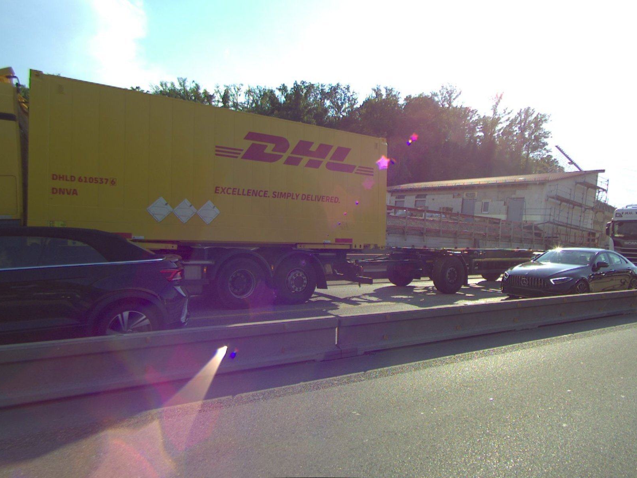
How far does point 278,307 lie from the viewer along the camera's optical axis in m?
8.16

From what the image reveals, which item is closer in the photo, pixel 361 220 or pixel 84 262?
pixel 84 262

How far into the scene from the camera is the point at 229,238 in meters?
8.09

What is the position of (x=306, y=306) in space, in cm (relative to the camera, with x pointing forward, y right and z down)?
(836, -25, 139)

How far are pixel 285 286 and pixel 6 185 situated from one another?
17.3 feet

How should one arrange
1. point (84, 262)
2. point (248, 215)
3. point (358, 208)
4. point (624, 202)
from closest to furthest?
1. point (84, 262)
2. point (248, 215)
3. point (358, 208)
4. point (624, 202)

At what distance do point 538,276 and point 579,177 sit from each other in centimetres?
3488

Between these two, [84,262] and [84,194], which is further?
[84,194]

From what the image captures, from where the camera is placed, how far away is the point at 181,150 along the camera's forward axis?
7.50 metres

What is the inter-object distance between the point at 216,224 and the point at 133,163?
182 cm

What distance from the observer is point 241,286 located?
27.9 feet

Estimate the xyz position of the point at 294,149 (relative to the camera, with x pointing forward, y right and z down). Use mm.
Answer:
(8757, -543, -1925)

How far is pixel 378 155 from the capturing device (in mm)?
9961

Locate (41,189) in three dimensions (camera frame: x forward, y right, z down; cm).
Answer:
(639, -451, -78)

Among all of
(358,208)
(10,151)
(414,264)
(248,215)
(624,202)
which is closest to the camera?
(10,151)

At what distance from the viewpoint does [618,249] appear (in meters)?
21.1

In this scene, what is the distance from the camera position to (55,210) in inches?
255

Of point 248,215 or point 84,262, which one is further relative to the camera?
point 248,215

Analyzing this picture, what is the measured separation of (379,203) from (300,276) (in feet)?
9.22

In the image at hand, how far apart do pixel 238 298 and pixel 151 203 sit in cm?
250

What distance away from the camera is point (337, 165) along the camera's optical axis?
934cm

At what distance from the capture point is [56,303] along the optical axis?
427 centimetres

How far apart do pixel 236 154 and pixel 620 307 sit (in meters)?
9.17
